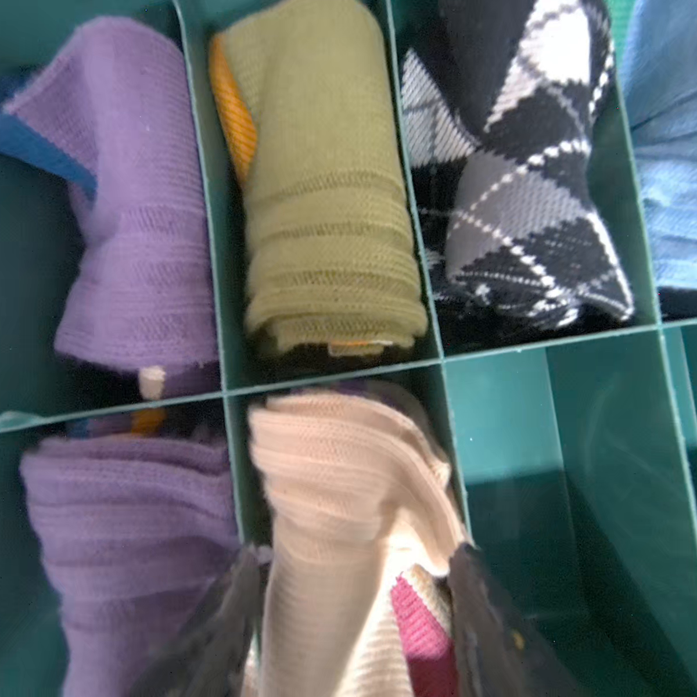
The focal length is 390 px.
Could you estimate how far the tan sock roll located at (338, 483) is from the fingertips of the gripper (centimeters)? around 2.0 centimeters
